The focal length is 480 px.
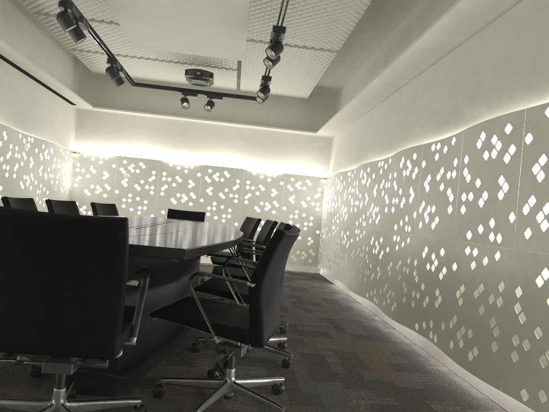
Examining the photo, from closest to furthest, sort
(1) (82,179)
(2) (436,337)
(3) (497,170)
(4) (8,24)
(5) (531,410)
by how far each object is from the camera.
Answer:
(5) (531,410), (3) (497,170), (2) (436,337), (4) (8,24), (1) (82,179)

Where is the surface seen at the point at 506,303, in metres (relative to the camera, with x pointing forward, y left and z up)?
(2.19, -1.07, -0.45)

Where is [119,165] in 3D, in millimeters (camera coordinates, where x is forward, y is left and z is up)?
(6683, 2174, 569)

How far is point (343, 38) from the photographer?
4429 mm

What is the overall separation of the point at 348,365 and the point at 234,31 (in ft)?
8.22

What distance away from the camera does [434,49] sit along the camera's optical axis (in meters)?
3.20

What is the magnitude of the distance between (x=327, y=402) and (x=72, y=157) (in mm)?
5639

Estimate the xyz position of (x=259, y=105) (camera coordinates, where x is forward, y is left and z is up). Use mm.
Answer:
(7006, 217, 1481)

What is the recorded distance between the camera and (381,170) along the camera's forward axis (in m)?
4.53

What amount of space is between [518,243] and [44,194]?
5359 millimetres

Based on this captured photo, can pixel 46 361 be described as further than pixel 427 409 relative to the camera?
No

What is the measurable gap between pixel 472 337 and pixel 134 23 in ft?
10.4

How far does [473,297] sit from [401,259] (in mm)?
1111

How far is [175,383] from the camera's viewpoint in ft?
6.53

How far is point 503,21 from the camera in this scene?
2597mm

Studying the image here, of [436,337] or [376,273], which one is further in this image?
[376,273]

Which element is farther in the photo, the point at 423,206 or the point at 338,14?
the point at 338,14

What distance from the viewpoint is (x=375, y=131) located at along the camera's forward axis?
488cm

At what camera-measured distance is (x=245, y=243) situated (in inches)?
149

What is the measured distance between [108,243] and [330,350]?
189 centimetres

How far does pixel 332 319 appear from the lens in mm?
3859

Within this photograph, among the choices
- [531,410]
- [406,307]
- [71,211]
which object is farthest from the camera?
[71,211]

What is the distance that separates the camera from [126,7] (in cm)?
335
